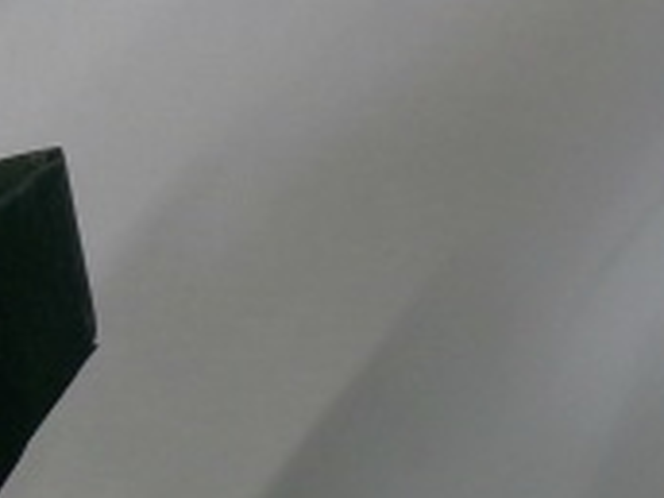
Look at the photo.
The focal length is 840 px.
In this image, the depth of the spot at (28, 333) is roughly 3.5 in.
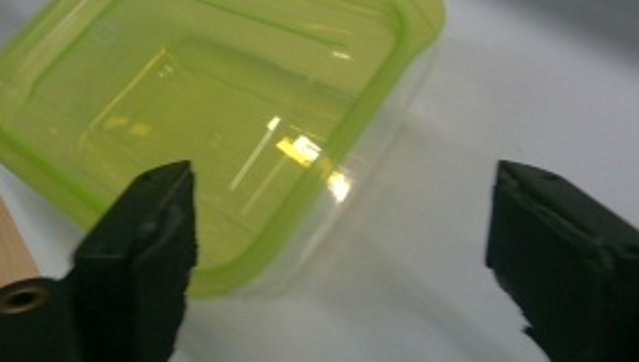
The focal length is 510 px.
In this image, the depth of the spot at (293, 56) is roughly 8.7 in.
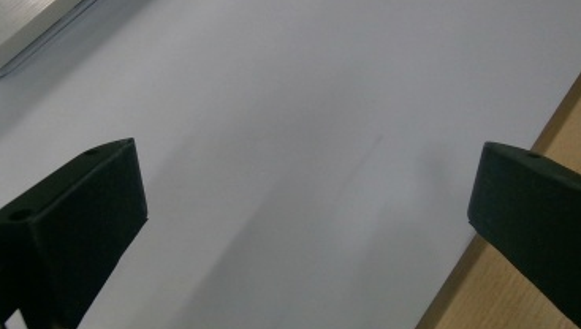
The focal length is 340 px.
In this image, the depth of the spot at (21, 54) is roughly 7.9 in.
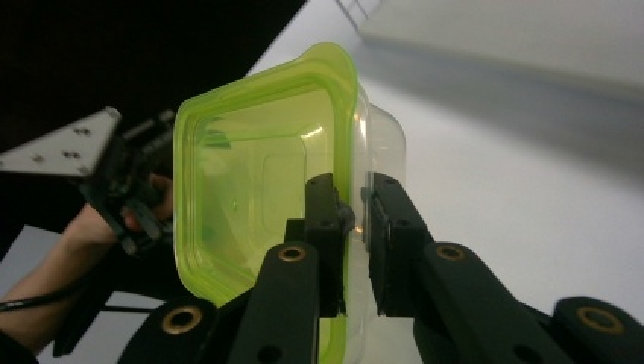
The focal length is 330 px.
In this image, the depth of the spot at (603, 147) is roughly 7.0 in.
